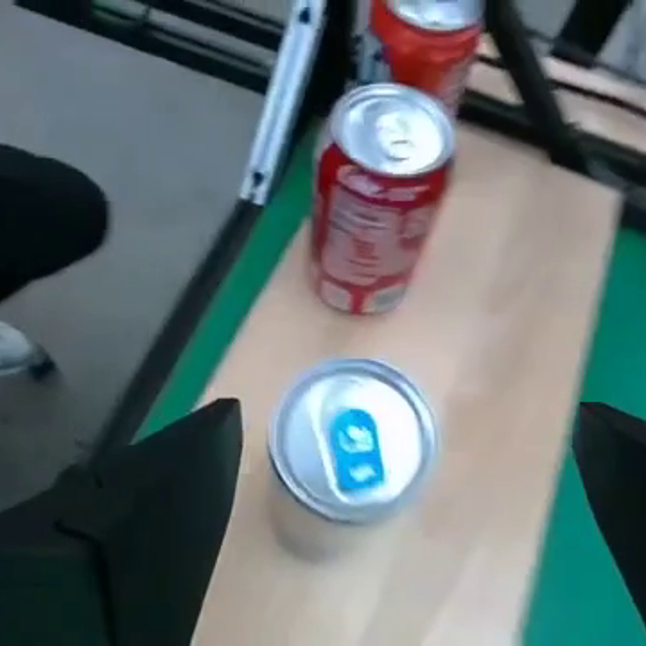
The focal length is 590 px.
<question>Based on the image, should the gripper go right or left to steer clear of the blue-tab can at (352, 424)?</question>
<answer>right</answer>
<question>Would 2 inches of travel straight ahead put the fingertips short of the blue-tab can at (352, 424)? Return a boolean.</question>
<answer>true</answer>
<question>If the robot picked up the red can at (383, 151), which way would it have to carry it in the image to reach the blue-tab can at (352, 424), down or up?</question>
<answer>down</answer>
